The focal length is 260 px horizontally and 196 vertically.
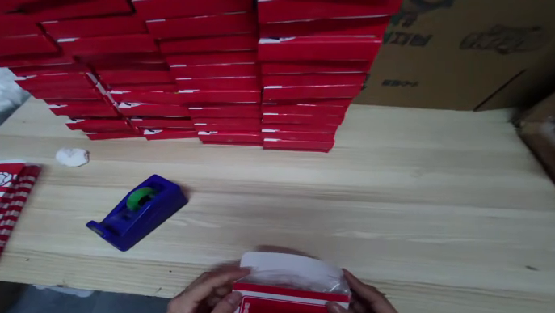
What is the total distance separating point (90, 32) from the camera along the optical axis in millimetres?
335

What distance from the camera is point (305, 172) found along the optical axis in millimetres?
501

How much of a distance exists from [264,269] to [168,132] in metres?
0.42

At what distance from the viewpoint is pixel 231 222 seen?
393 millimetres

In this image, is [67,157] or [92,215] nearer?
[92,215]

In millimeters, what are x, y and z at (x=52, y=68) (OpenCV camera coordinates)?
(-346, -180, 387)

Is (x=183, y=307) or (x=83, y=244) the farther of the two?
(x=83, y=244)

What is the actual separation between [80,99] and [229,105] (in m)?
0.27

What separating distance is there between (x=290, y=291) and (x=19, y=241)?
452 mm

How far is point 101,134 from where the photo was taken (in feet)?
1.75

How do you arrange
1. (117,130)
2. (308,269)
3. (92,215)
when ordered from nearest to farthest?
(308,269) → (92,215) → (117,130)

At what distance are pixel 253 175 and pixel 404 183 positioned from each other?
0.892 ft

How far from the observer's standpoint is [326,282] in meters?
0.27

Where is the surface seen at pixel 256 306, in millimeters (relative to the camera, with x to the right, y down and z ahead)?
(-19, 220, 248)

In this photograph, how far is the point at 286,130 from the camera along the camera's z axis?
484 millimetres

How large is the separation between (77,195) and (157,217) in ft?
0.65

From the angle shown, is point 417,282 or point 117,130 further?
point 117,130

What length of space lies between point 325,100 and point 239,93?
0.423ft

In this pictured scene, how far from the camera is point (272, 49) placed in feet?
1.10

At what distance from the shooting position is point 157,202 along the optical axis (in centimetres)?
35.5

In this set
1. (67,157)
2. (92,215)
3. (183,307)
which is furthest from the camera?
(67,157)

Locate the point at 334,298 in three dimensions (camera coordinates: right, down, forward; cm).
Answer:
(6.5, 20.5, 26.0)

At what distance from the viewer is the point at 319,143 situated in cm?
50.9
